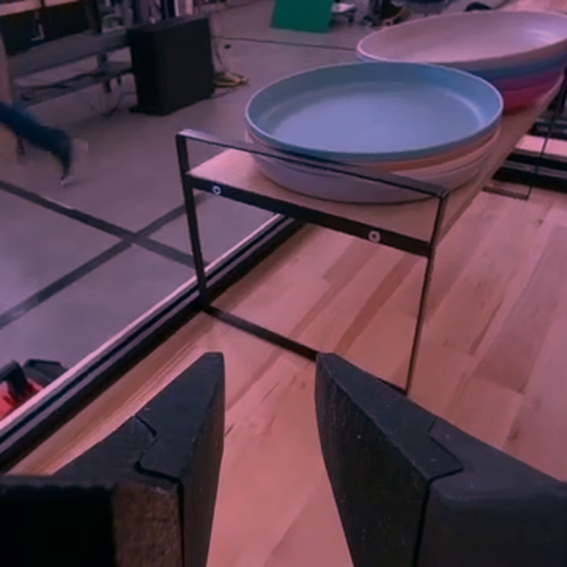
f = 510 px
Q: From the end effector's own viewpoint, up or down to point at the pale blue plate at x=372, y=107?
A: Up
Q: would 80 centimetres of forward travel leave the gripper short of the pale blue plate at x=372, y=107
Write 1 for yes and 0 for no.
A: 0
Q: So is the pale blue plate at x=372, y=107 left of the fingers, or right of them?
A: Right
